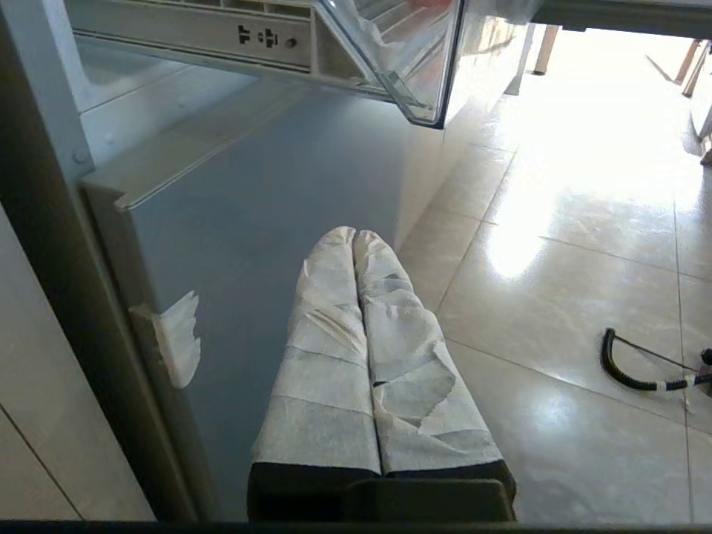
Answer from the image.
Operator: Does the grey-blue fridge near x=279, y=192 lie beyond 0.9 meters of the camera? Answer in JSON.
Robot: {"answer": false}
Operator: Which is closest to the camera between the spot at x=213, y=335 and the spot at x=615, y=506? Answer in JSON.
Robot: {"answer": "spot at x=213, y=335"}
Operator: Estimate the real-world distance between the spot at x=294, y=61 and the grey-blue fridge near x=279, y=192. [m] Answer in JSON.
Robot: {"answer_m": 0.212}
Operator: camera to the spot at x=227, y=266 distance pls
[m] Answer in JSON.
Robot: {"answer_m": 0.441}
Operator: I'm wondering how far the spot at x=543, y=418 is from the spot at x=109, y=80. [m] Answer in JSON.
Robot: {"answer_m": 1.011}
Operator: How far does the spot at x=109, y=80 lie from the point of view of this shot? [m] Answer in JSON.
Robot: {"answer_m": 0.338}
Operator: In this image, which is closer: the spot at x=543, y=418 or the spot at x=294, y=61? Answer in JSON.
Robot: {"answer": "spot at x=294, y=61"}
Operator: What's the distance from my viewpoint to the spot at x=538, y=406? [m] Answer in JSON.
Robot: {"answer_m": 1.061}
